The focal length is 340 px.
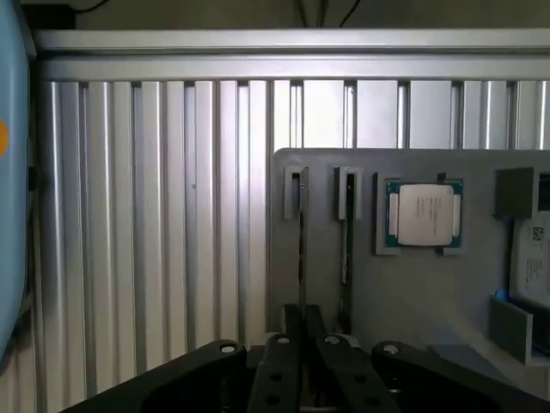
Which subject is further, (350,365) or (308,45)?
(308,45)

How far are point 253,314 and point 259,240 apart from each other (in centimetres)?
5.6

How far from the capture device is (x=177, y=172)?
253 millimetres

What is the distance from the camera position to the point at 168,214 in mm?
254

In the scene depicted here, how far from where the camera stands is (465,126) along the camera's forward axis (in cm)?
24.6

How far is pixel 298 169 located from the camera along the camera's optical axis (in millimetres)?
228

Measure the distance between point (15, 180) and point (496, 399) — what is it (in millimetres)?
262

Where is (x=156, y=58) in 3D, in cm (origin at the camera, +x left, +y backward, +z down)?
(8.8, -25.0, -11.4)

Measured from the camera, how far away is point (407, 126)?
248mm

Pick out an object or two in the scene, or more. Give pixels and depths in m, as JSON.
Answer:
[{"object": "smooth grey holder", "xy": [412, 292], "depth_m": 0.243}, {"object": "ram", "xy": [303, 249], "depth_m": 0.244}, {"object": "ribbed aluminium counter", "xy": [173, 216], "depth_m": 0.254}]

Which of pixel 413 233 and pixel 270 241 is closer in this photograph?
pixel 413 233

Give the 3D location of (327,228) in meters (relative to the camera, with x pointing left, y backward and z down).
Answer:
(-0.038, -0.242, 0.013)

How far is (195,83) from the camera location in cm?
25.1

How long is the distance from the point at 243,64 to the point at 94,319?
0.223 meters

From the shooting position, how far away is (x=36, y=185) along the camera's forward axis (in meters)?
0.236

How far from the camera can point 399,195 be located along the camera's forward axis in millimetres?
229

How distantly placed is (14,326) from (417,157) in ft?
0.984

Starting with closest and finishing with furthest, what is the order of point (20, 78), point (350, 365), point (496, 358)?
point (350, 365) → point (20, 78) → point (496, 358)
